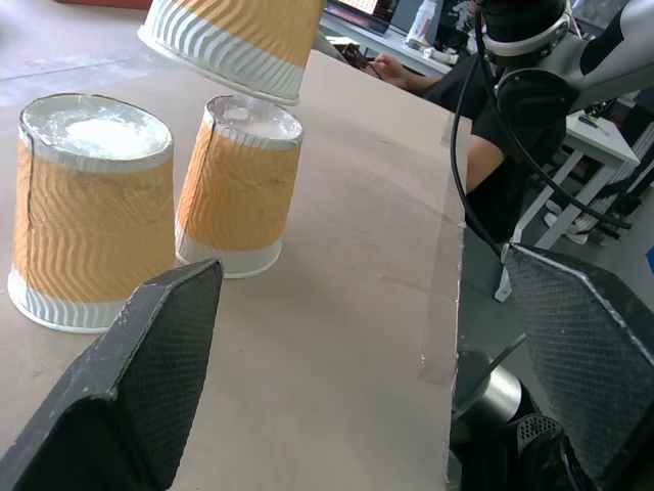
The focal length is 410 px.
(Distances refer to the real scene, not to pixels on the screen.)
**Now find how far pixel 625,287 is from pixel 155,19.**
7.2 inches

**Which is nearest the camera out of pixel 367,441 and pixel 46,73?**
pixel 367,441

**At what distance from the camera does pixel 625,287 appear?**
2.6 inches

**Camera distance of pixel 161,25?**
6.3 inches

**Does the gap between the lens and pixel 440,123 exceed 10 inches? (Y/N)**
Y

